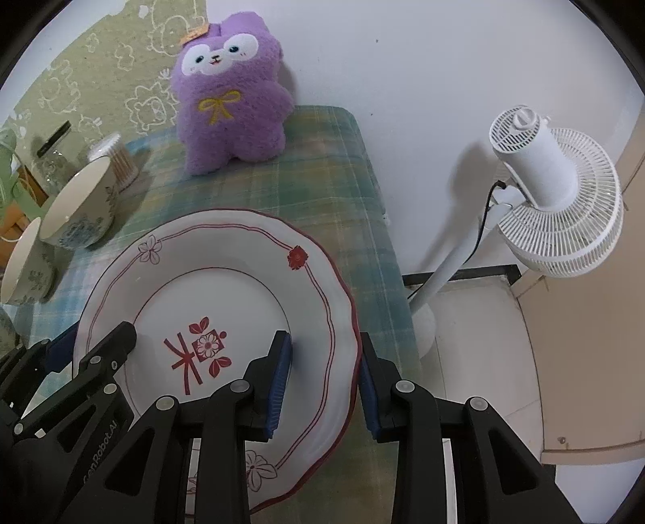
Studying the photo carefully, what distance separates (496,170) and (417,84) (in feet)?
1.001

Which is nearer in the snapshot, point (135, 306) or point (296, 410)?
point (296, 410)

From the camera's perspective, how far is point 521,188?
0.273 metres

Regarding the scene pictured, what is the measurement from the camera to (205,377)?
0.391 ft

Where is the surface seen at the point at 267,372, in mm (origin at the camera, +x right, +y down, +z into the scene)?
(-20, 35, 84)

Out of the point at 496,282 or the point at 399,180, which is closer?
the point at 399,180

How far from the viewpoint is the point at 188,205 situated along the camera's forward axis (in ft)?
0.724

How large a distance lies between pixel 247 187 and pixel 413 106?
1.046 ft

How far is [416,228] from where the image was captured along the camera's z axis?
0.630 metres

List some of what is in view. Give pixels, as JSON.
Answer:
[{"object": "white standing fan", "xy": [552, 201]}]

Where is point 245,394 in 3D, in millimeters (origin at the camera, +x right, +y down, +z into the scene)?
(-24, 38, 71)

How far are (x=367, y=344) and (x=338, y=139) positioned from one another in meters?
0.250

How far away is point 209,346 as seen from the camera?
0.128m

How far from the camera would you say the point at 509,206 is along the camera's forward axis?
31.2 cm

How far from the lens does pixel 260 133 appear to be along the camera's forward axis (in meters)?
0.220

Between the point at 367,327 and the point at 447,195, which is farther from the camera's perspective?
the point at 447,195

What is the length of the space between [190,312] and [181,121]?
0.716 feet

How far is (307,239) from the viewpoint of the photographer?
0.132m
